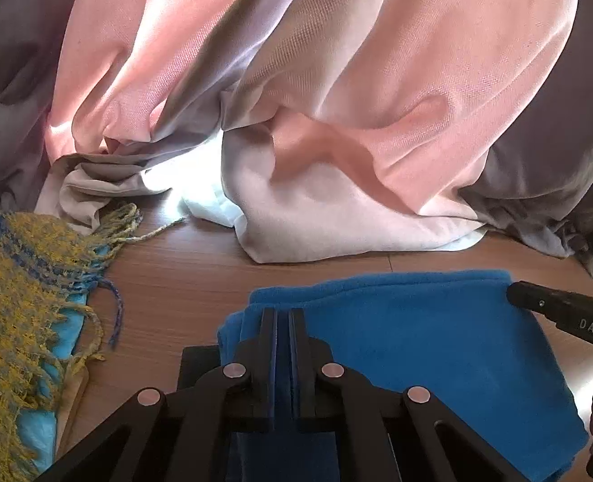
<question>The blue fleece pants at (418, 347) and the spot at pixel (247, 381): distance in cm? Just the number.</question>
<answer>8.7</answer>
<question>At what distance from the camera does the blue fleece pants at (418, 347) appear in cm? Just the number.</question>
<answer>11.7</answer>
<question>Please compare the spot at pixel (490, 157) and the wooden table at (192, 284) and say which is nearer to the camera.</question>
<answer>wooden table at (192, 284)</answer>
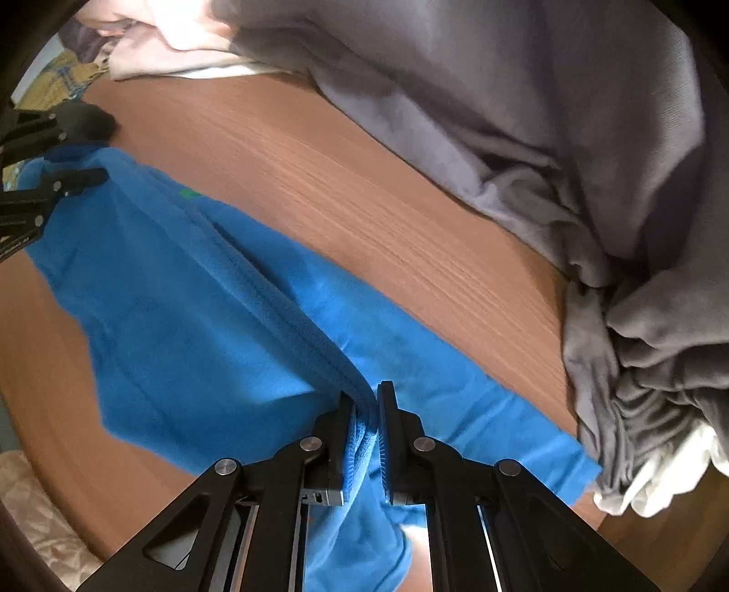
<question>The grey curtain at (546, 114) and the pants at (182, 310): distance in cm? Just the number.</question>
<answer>30.0</answer>
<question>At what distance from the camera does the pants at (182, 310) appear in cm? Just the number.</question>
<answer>15.0</answer>
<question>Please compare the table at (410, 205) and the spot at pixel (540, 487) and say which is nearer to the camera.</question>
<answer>spot at pixel (540, 487)</answer>
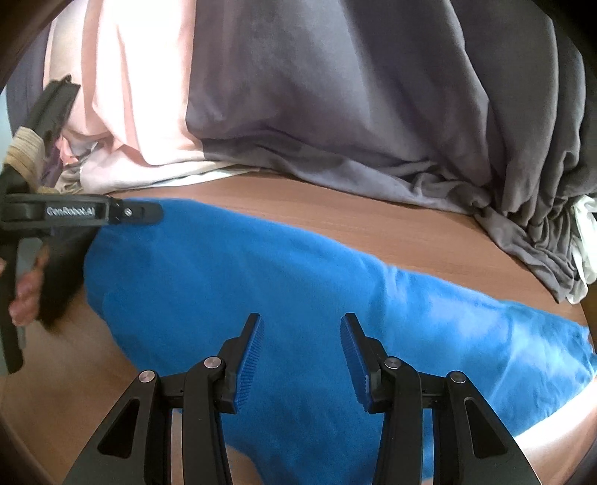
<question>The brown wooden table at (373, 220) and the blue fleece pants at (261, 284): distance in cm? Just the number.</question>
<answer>18.4</answer>
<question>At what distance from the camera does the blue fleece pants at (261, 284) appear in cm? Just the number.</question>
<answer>17.4</answer>
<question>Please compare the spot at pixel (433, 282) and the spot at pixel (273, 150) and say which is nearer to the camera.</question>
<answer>spot at pixel (433, 282)</answer>
